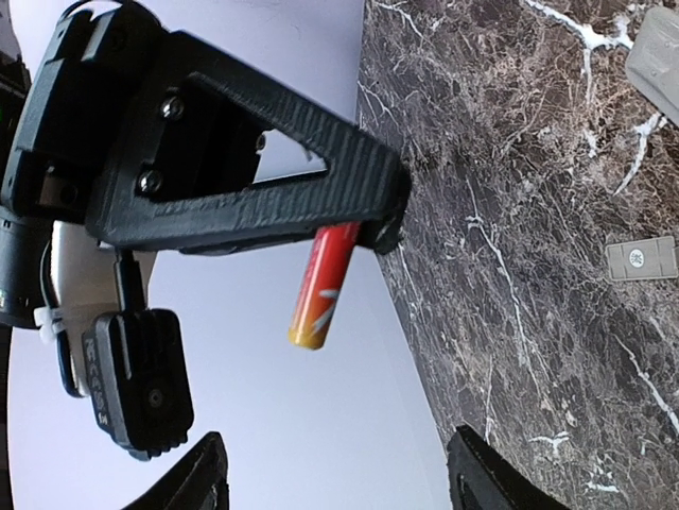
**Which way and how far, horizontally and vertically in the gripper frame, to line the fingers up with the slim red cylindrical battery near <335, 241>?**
0.1 centimetres to the left, then 5.6 centimetres up

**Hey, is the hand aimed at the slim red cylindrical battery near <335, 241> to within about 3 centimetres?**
nope

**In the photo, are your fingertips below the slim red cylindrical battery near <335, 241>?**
yep

